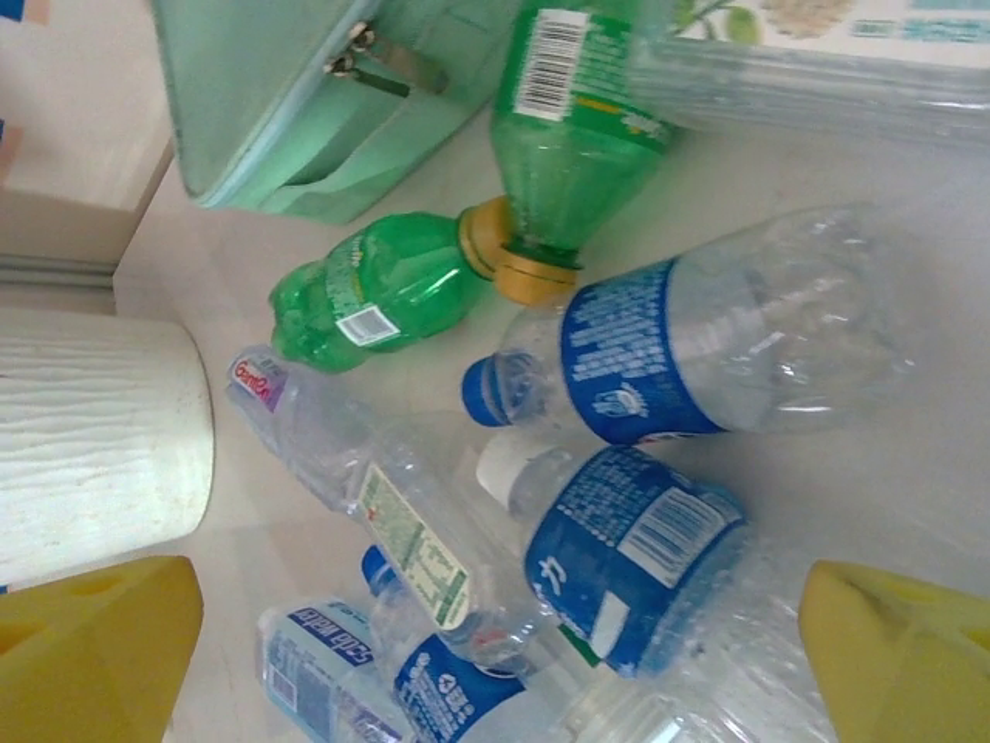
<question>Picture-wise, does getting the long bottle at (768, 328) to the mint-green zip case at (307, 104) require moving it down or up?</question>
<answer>up</answer>
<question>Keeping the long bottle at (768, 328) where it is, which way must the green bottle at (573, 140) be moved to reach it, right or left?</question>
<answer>right</answer>
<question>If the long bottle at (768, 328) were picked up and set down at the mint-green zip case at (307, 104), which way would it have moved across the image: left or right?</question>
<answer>left</answer>
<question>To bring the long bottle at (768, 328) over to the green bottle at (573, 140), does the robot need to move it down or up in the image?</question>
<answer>up</answer>
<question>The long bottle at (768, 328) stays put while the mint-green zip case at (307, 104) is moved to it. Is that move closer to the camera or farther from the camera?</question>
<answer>closer</answer>
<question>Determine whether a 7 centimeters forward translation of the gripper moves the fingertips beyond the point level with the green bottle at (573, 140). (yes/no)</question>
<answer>No.</answer>
